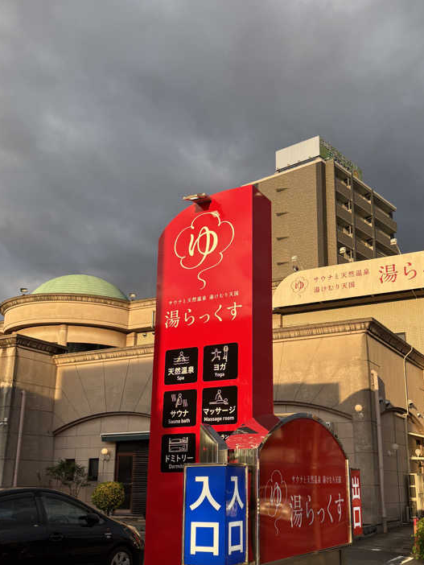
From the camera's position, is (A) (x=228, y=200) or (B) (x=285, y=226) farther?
(B) (x=285, y=226)

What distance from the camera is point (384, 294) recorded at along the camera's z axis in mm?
31492

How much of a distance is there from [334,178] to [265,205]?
63.8 metres

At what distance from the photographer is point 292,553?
657cm

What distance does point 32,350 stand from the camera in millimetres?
27948

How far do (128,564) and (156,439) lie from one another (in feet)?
11.8

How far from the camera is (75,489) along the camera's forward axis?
26451 mm

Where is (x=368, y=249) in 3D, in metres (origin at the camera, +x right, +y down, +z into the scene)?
(19.64, -4.09, 75.32)

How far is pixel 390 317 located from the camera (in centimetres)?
3148

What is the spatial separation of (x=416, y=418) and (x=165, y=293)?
19.2 meters

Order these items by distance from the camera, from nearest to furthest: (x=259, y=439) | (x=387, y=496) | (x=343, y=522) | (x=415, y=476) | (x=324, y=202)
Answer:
1. (x=259, y=439)
2. (x=343, y=522)
3. (x=387, y=496)
4. (x=415, y=476)
5. (x=324, y=202)

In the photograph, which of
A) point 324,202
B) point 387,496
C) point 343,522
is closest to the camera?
point 343,522

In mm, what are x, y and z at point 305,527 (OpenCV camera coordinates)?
(1074, 2819, 6919)

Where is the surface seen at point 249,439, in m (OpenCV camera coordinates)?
(0.40, 1.63, 6.33)

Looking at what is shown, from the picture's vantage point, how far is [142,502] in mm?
24512

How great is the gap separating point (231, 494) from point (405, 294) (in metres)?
27.3

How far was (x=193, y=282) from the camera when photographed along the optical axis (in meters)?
9.52

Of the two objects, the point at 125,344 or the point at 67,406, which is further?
the point at 125,344

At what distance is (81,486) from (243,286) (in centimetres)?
2034

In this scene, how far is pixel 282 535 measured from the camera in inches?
252

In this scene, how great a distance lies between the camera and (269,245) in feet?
31.0

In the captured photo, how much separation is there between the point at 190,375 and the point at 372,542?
459 inches

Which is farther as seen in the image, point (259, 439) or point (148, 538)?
point (148, 538)
